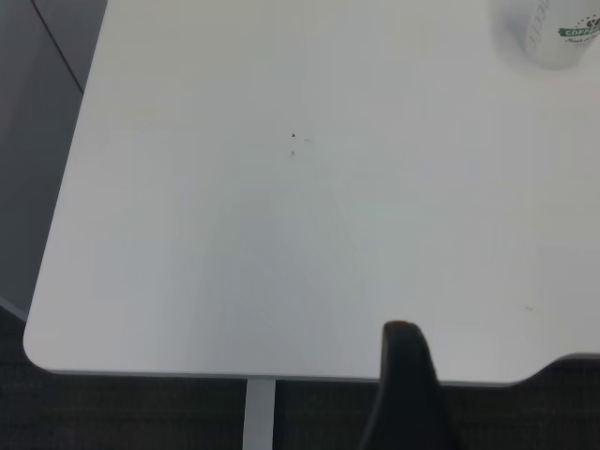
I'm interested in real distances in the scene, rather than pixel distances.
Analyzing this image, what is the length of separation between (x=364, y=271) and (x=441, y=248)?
7.1 centimetres

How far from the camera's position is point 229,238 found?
514 mm

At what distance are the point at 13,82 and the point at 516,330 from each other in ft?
2.208

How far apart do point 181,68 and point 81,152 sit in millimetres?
135

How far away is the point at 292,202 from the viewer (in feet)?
1.733

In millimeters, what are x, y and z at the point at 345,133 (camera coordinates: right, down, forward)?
(38, -96, 560)

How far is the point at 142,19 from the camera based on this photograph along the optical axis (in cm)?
63.6

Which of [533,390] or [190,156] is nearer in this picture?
[190,156]

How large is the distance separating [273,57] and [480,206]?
0.264m

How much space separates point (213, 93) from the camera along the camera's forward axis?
0.587 metres

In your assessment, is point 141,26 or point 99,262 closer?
point 99,262

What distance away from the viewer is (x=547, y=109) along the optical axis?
56.5 cm

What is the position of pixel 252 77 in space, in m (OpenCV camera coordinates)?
(-0.055, -0.160, 0.595)

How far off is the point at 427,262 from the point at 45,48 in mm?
625

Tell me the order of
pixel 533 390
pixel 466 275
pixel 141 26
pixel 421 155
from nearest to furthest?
pixel 466 275, pixel 421 155, pixel 141 26, pixel 533 390

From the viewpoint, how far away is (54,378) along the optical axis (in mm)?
1256

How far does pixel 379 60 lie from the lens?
59.9 cm

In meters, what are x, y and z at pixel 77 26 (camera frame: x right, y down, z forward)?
(-0.338, -0.303, 0.856)

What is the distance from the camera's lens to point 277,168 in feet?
1.788

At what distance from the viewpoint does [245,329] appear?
47.7cm

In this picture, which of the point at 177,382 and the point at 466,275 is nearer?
the point at 466,275

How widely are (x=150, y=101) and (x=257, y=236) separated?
19.1cm

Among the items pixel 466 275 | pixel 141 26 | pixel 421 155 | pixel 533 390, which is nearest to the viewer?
pixel 466 275
